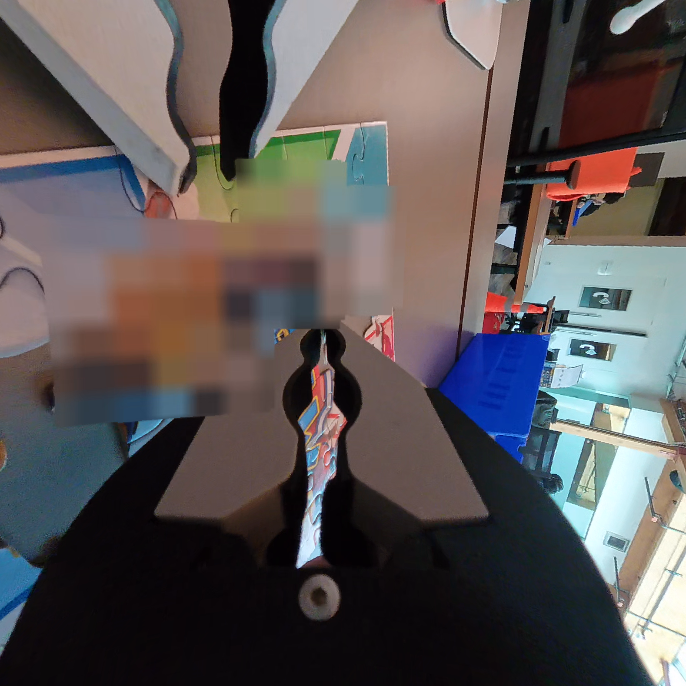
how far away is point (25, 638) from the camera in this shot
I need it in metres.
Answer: 0.044 metres
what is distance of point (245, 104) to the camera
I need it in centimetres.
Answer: 8.4 centimetres
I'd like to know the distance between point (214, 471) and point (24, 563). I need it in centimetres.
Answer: 6.8 centimetres
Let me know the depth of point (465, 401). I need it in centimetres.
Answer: 39.4 centimetres
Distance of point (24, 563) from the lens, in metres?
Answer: 0.085 metres
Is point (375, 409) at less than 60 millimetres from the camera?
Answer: nope
